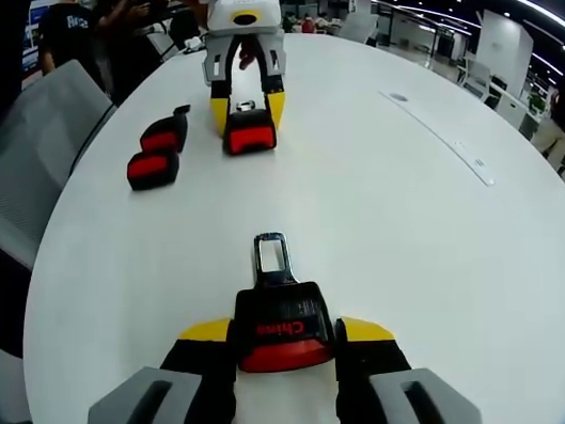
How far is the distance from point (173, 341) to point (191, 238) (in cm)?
7.8

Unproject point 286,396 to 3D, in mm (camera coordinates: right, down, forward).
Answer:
(3, 100, 92)

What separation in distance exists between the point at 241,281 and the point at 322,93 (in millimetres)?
359

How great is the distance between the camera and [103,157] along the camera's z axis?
0.844ft

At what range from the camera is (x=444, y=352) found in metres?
0.10

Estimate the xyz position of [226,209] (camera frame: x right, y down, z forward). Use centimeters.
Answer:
(-4.5, -0.2, 18.1)

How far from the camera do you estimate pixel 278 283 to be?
0.421ft

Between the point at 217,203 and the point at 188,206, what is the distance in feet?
0.09

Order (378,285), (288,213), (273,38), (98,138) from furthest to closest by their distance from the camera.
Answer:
1. (98,138)
2. (273,38)
3. (288,213)
4. (378,285)

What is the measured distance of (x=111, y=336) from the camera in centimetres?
10.5

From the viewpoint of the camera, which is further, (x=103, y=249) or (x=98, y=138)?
(x=98, y=138)

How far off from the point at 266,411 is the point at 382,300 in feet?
0.32

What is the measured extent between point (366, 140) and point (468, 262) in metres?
0.18

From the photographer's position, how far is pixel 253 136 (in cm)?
21.5

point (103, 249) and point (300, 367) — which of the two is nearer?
point (300, 367)

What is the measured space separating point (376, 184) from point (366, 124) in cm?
13.2

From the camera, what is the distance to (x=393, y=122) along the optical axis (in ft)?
0.99

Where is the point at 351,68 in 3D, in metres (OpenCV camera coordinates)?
(0.192, -0.395, 0.511)

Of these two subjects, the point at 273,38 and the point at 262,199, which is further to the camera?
the point at 273,38

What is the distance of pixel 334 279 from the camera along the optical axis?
0.14 m

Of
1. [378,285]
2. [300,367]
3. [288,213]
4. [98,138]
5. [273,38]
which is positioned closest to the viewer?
[300,367]

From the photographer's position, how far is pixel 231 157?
23.0 cm

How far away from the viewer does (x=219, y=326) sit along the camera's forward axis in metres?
0.09
